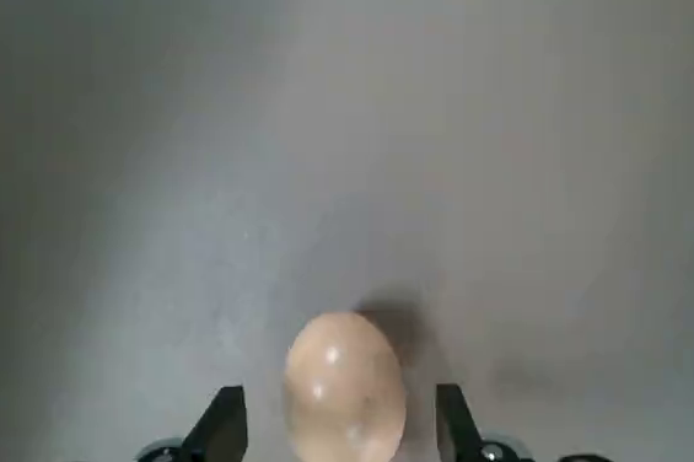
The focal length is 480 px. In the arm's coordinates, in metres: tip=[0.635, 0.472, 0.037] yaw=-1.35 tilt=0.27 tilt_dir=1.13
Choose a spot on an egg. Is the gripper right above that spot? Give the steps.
Egg: pixel (345, 397)
Spot straight below the gripper: (344, 399)
Offset right in the image: about 0.004 m
Offset up in the image: about 0.003 m
Image right, in the arm's axes = (cos(yaw), sin(yaw)) = (cos(-1.35), sin(-1.35)) = (0.219, -0.976)
Image up, in the arm's axes = (-sin(yaw), cos(yaw)) = (0.976, 0.219)
Move = offset right * image right + offset up * image up = 0.004 * (0.219, -0.976) + 0.003 * (0.976, 0.219) = (0.004, -0.003) m
New position = tip + move = (0.635, 0.472) + (0.004, -0.003) = (0.639, 0.469) m
Distance to move = sqrt(0.004^2 + (-0.003)^2) = 0.005 m
Lined up (within 0.02 m)? 0.005 < 0.02, so yes
